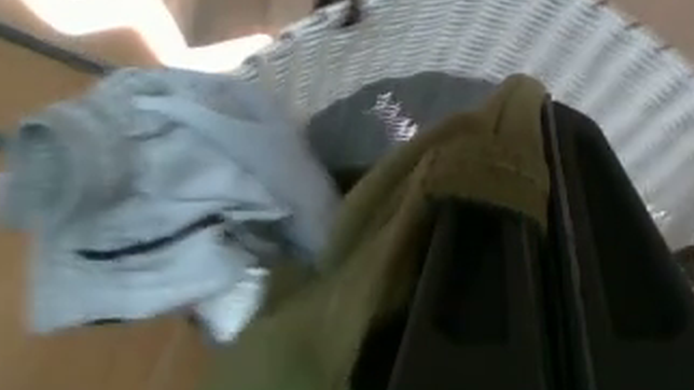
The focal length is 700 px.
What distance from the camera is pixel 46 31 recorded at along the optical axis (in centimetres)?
96.5

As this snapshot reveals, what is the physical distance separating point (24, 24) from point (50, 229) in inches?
26.06

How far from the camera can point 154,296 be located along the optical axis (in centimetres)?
42.7

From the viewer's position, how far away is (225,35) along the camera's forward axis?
1.042 metres

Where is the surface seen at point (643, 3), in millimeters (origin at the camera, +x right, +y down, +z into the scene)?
(393, -256, 872)

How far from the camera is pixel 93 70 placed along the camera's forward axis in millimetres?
960

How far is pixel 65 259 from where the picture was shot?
412 mm

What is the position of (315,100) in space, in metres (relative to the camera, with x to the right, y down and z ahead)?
(-0.025, -0.085, 0.641)

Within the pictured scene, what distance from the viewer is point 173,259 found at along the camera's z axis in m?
0.421

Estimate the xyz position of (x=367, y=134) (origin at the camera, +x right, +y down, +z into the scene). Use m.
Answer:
(0.025, -0.065, 0.765)

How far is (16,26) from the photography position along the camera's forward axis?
959mm

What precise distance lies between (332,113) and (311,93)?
2.51 inches

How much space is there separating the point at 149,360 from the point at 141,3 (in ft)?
1.608

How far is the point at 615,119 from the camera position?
28.13 inches

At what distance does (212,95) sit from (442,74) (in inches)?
14.09

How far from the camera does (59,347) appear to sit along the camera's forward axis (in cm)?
78.7
